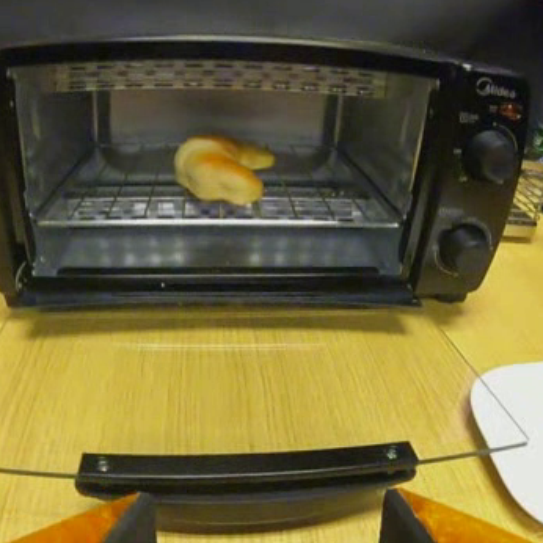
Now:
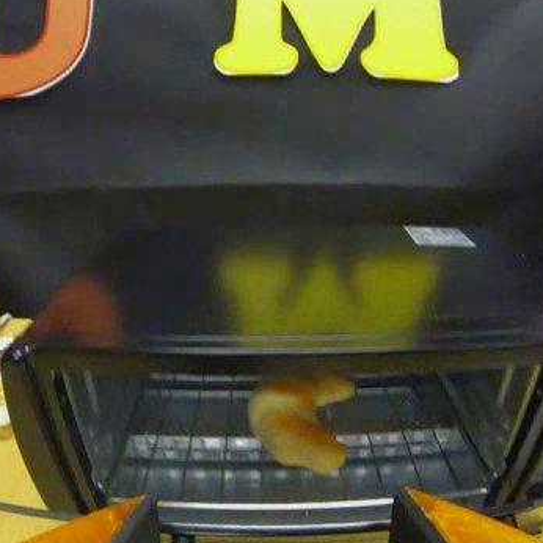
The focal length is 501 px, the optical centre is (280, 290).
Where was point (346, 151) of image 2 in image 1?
[277, 16]
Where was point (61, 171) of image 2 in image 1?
[15, 35]
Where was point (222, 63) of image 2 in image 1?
out of view
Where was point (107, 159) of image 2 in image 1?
[58, 22]
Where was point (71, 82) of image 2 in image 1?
out of view
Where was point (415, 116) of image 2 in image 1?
out of view
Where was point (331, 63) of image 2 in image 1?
out of view
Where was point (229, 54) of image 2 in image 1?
out of view
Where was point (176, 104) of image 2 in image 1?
out of view
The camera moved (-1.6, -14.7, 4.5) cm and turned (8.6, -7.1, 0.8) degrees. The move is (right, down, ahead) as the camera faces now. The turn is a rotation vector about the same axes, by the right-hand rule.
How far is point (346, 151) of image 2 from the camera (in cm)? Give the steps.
Same point in image 1: (277, 16)
Lens distortion: too large to triangulate
Depth: about 66.2 cm
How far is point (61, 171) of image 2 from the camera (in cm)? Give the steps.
Same point in image 1: (15, 35)
Lens distortion: too large to triangulate
Depth: about 65.5 cm
